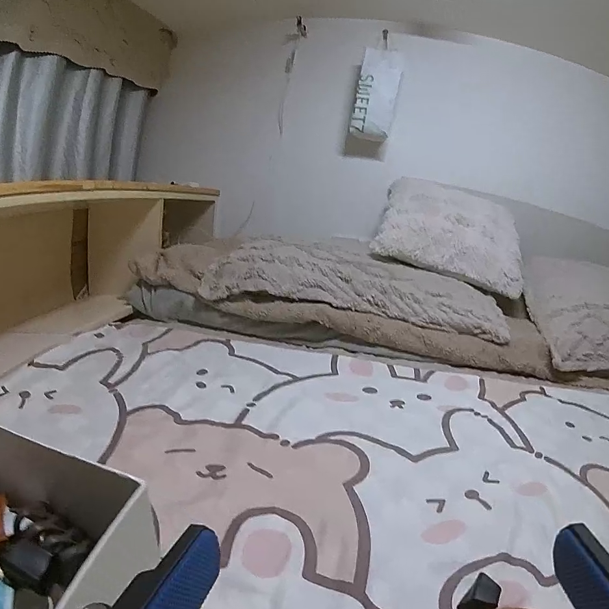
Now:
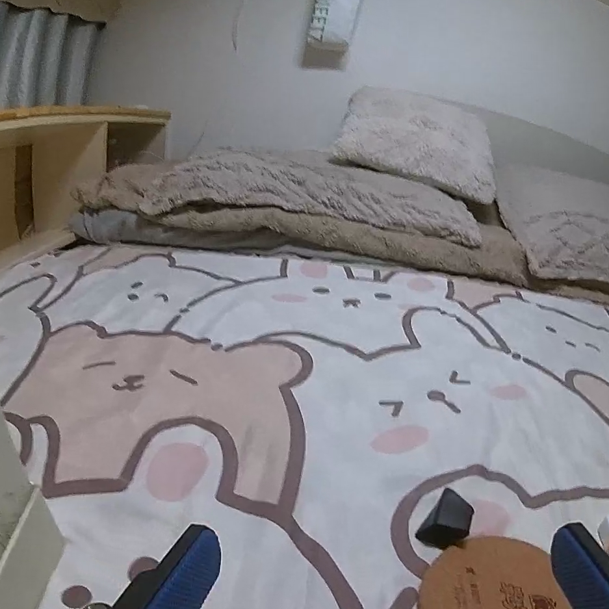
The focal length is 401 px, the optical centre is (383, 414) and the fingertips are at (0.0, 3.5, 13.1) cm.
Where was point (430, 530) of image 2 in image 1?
[468, 603]
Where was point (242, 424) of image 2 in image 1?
[316, 516]
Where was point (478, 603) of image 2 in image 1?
out of view
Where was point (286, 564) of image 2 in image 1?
out of view
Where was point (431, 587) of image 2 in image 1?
out of view
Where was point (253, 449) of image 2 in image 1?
[328, 537]
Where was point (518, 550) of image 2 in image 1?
out of view
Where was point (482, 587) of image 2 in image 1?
out of view
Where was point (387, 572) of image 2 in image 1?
out of view
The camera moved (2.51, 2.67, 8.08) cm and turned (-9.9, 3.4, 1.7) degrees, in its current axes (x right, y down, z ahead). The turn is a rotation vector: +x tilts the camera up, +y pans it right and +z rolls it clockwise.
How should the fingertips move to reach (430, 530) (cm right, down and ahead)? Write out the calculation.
In image 1: (468, 603)
Lens distortion: too large to triangulate
Depth by eye ≈ 22.2 cm
Right of the camera ≈ 2.7 cm
Down from the camera ≈ 6.7 cm
From the fingertips = (right, down, depth) − fingertips = (2.7, 6.7, 22.2) − (0.0, 3.5, 13.1) = (2.7, 3.2, 9.1) cm
Is that point where the fingertips would close? no
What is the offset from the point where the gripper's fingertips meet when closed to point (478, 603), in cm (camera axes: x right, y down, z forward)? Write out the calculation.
In image 1: out of view, so can't triangulate
Depth by eye ≈ 18.6 cm
Right of the camera ≈ 4.9 cm
Down from the camera ≈ 9.8 cm
From the fingertips = (right, down, depth) − fingertips = (4.9, 9.8, 18.6) − (0.0, 3.5, 13.1) = (4.9, 6.3, 5.5) cm
Is that point where the fingertips would close? no
